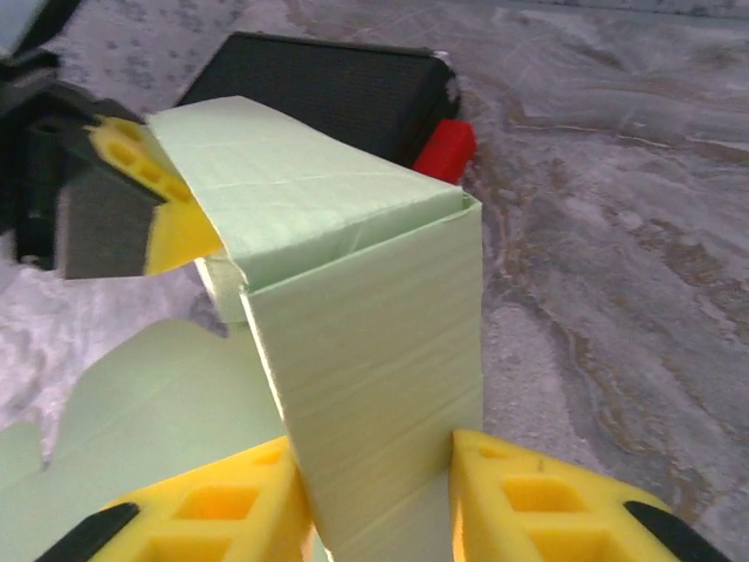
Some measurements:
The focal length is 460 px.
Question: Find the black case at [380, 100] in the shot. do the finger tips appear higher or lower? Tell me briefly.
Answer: The finger tips are lower in the shot.

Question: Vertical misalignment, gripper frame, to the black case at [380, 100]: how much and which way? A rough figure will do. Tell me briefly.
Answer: That's 46 mm up, gripper frame.

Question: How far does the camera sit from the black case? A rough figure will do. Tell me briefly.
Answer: I'd estimate 385 mm.

